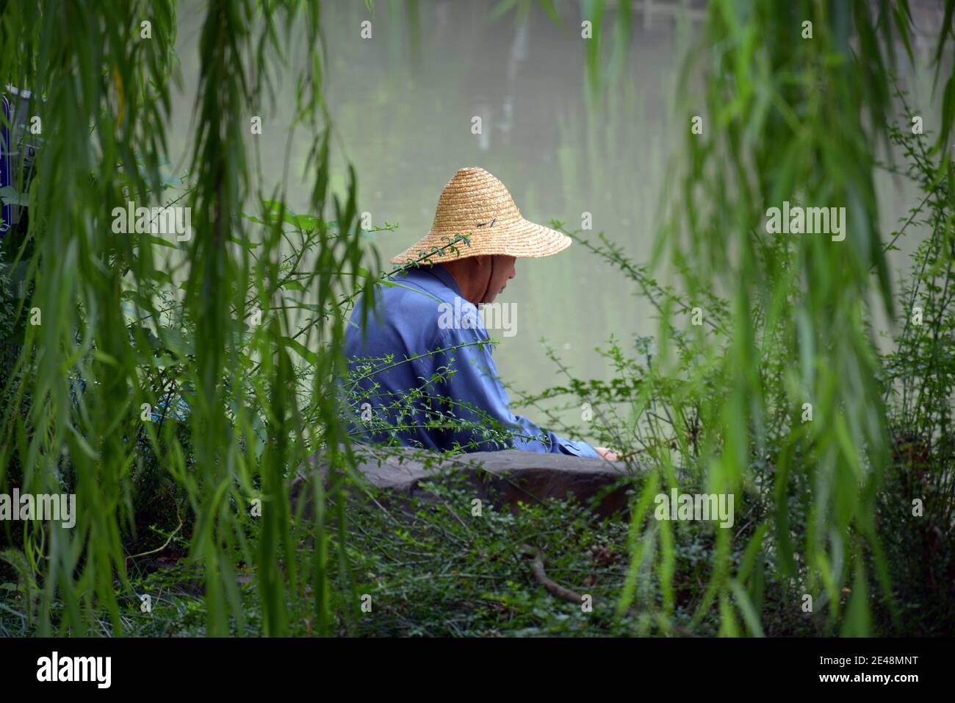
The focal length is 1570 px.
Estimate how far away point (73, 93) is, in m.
3.256
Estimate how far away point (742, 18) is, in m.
2.882
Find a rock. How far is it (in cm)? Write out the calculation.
Pixel: (496, 474)
Endpoints: (301, 477), (624, 483)
Apparent span = √((624 − 301)² + (483 − 477)²) = 323 px
True span ≈ 93.0 cm
Distance from the camera = focal length × true span ÷ apparent span = 1570 × 93.0 ÷ 323 = 452.0 cm
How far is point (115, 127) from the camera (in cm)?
338.3
